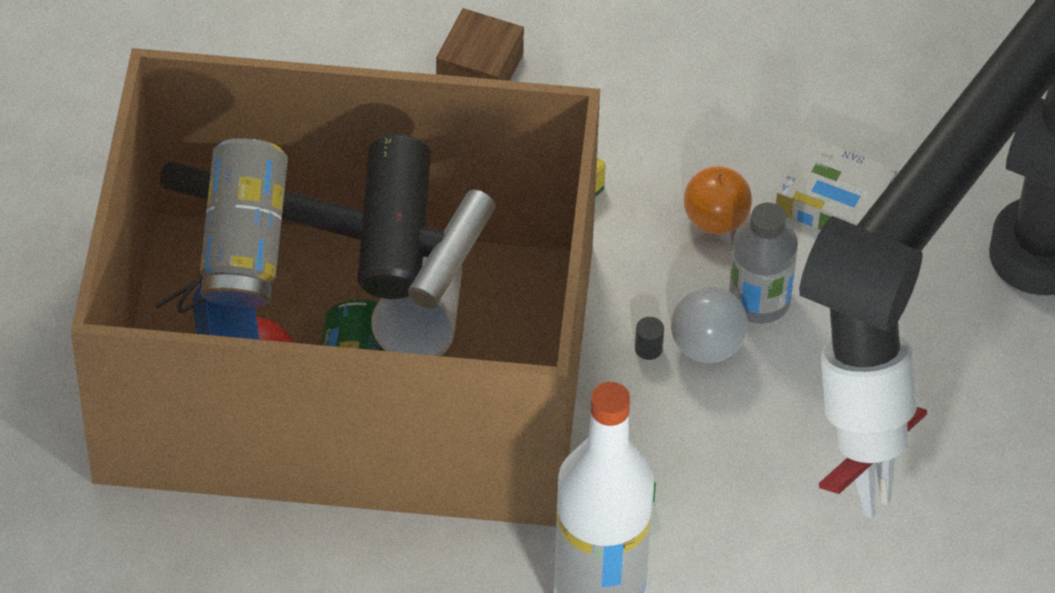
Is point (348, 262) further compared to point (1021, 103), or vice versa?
point (348, 262)

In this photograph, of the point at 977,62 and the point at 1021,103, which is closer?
the point at 1021,103

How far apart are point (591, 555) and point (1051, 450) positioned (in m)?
0.465

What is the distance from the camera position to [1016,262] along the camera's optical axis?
129.45 inches

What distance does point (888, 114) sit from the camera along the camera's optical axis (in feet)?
11.256

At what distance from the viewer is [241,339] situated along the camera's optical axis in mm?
2997

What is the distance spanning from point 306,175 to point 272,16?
0.264m

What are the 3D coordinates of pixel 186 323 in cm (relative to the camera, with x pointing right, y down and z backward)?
(-29.8, 2.3, -327.4)

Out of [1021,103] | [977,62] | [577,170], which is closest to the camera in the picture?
[1021,103]

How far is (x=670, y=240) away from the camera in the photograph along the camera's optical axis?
334.0 centimetres

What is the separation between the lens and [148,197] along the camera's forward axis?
3290 mm

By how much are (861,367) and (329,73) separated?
0.539 m

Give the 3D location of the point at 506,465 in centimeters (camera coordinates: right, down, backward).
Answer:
(-1.7, 14.0, -309.1)

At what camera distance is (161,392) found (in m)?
3.056

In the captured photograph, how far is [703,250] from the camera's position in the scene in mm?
3334

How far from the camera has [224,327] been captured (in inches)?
122.86

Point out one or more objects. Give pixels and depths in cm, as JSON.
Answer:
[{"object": "block", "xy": [481, 48], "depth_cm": 341.8}, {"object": "bottle", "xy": [604, 505], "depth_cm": 293.2}]

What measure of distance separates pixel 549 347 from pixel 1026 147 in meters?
0.448
